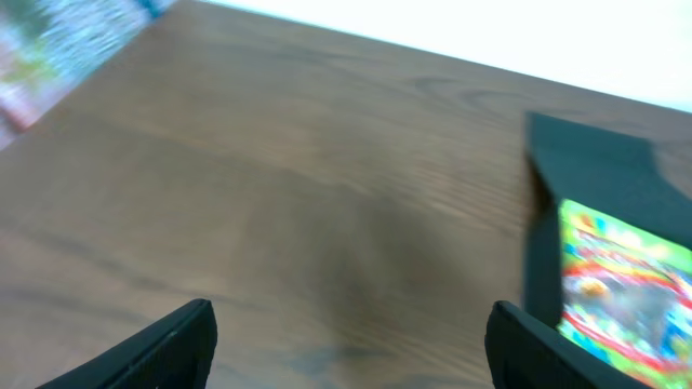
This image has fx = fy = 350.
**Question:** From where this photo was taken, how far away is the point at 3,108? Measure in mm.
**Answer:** 501

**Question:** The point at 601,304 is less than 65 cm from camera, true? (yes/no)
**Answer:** Yes

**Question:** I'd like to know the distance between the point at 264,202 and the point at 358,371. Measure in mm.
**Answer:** 231

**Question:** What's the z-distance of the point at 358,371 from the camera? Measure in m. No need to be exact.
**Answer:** 0.35

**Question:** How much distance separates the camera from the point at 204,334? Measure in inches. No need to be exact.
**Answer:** 4

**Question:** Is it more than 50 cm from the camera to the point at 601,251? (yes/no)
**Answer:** No

